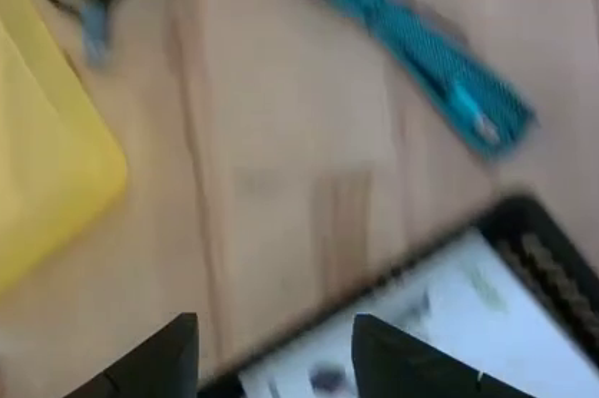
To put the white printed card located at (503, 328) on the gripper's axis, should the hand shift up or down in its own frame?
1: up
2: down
2
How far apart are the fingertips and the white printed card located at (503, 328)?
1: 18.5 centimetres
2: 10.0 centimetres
2
